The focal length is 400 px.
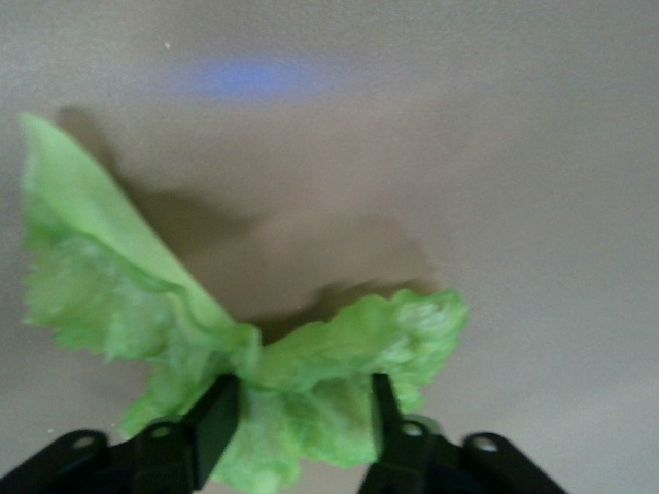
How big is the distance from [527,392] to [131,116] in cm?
20.5

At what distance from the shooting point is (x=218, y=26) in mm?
94

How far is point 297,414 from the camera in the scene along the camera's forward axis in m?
0.140

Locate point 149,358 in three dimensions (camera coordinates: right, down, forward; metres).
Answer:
(-0.058, 0.035, 0.125)

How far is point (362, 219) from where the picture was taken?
0.128 metres

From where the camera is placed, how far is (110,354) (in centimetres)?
11.9

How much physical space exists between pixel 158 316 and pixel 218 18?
0.270 feet

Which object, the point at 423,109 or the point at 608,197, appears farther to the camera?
the point at 608,197

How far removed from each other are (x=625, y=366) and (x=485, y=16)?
7.47 inches

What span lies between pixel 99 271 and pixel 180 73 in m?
0.058

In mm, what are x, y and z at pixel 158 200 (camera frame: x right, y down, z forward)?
(-49, -14, 112)

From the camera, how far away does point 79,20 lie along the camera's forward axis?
3.47 inches

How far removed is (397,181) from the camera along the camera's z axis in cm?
12.3

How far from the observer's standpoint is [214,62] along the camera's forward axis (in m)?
0.097

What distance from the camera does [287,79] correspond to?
4.03 inches

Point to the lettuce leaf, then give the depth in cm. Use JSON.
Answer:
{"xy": [257, 360], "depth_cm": 12.9}
